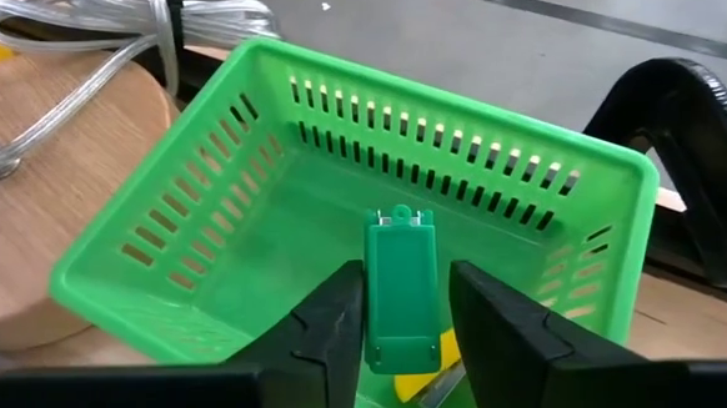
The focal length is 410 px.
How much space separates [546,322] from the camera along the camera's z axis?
68mm

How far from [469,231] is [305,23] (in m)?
1.545

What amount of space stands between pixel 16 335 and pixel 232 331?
0.254 ft

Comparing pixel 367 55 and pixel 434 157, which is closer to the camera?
pixel 434 157

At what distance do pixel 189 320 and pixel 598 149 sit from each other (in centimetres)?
14.8

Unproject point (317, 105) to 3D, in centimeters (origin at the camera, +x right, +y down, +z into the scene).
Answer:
(-1.8, -3.9, 16.1)

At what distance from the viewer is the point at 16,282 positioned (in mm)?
144

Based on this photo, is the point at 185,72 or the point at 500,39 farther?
the point at 500,39

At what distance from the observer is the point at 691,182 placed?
0.148 metres

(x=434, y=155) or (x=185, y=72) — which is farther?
(x=185, y=72)

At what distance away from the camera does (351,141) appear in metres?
0.170

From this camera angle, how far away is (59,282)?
114mm

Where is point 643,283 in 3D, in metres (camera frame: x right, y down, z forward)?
(0.111, 0.032, 0.155)

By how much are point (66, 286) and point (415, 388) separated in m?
0.110

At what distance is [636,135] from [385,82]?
12.0 cm

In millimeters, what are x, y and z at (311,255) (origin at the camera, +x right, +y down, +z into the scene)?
(-22, 22, 171)

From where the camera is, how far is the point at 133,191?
0.127m

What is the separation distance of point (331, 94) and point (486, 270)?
0.092 metres

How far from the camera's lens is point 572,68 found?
51.43 inches

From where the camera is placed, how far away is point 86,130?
0.568 ft

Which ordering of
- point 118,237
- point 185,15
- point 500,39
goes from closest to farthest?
point 118,237 → point 185,15 → point 500,39

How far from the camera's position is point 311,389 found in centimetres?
5.2

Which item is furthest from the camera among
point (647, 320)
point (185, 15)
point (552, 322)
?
point (185, 15)
